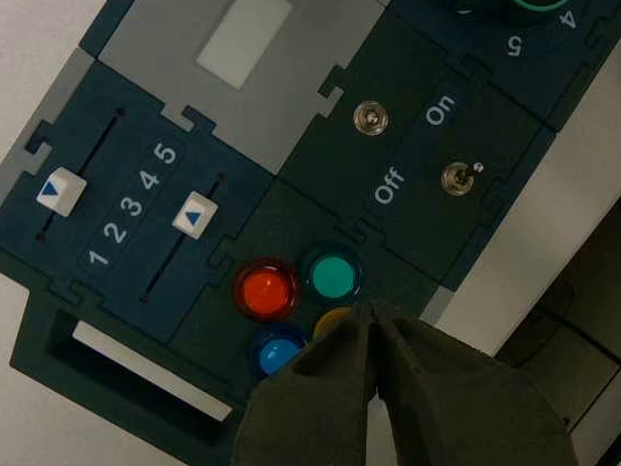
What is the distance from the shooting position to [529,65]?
23.9cm

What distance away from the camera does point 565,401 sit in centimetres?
44.4

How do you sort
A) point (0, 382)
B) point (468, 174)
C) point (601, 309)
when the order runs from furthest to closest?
point (601, 309) → point (0, 382) → point (468, 174)

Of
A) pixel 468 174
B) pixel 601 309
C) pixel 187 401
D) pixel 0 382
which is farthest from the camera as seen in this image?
pixel 601 309

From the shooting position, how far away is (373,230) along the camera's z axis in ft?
0.794

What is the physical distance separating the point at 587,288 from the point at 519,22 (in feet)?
1.176

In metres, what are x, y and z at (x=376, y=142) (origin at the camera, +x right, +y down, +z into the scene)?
(0.033, -0.045, 0.239)

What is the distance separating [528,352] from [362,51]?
0.394 metres

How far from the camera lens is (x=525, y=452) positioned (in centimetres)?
6.7

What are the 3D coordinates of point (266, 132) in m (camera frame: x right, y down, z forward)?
(-0.021, -0.049, 0.237)

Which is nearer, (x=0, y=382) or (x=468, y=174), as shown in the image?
(x=468, y=174)

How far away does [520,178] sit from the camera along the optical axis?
0.797ft

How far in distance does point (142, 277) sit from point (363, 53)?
154mm

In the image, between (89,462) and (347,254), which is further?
(89,462)

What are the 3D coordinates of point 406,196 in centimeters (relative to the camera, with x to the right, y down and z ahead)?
(4.9, -1.9, 24.1)

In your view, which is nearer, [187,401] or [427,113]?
[427,113]

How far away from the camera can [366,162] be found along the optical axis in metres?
0.239

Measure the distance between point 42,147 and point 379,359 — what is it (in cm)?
19.4

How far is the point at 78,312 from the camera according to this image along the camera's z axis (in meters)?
0.239

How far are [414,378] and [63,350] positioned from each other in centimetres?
21.5

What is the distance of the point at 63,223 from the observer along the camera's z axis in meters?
0.235

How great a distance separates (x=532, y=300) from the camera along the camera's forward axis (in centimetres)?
33.7

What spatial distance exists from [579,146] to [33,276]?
1.135 feet
